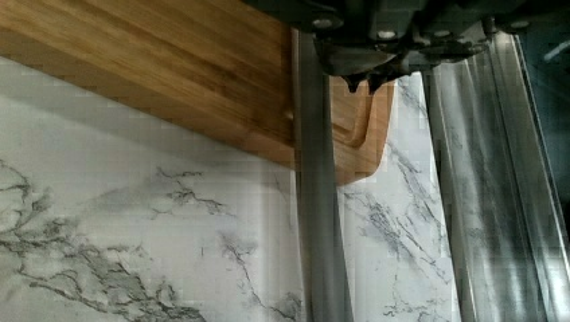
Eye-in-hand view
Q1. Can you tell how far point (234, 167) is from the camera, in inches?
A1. ~7.6 in

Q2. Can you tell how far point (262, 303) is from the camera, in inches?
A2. ~7.2 in

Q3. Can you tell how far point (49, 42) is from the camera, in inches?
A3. ~5.6 in

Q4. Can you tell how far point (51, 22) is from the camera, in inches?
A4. ~5.7 in

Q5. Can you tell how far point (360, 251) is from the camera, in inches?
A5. ~8.9 in

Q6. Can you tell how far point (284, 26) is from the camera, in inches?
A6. ~8.4 in

